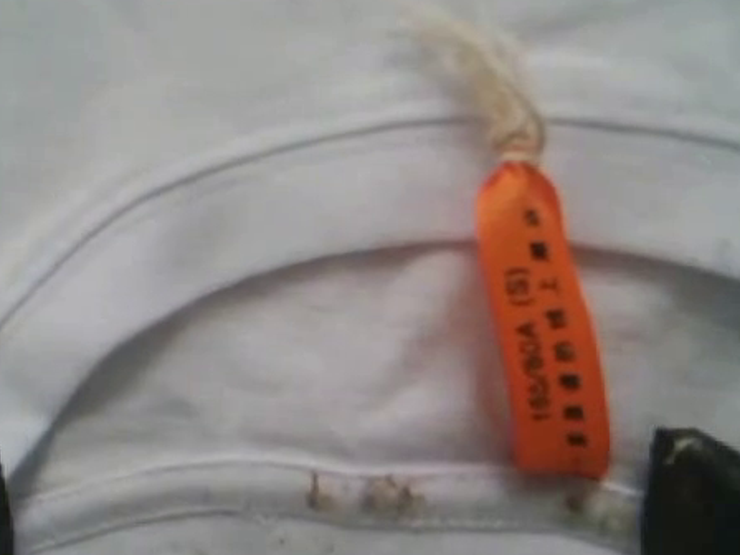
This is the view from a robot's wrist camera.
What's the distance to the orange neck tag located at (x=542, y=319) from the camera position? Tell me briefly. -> Close to 0.114 metres.
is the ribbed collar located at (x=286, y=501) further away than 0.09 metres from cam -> yes
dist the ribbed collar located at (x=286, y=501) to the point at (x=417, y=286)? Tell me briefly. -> Around 0.042 metres.
